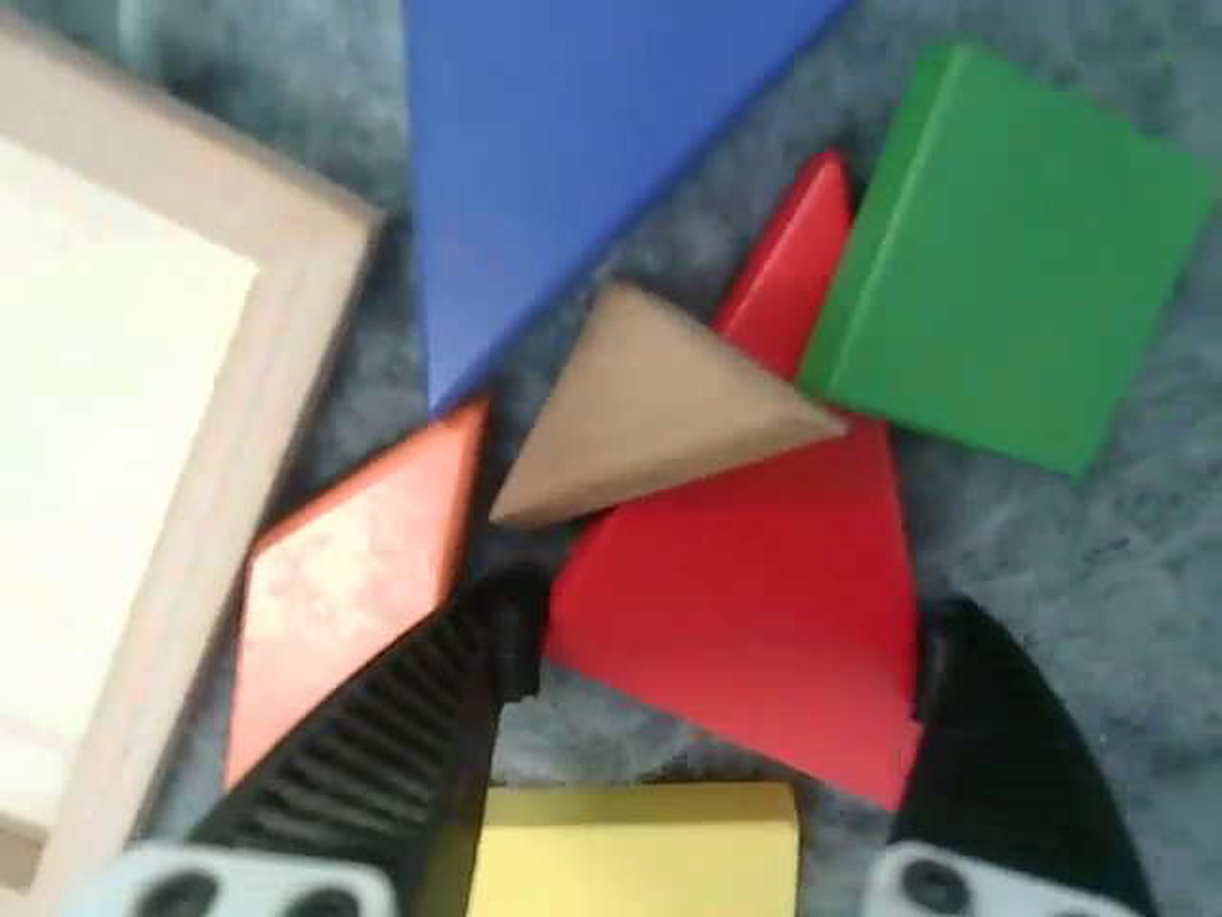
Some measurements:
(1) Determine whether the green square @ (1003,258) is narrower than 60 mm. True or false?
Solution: true
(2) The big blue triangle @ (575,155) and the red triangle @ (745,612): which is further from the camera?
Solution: red triangle
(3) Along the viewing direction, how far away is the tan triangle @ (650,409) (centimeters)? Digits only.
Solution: 8.7
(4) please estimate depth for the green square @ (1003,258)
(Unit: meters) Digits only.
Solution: 0.087
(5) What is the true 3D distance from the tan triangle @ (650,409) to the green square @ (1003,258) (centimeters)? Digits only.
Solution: 3.8
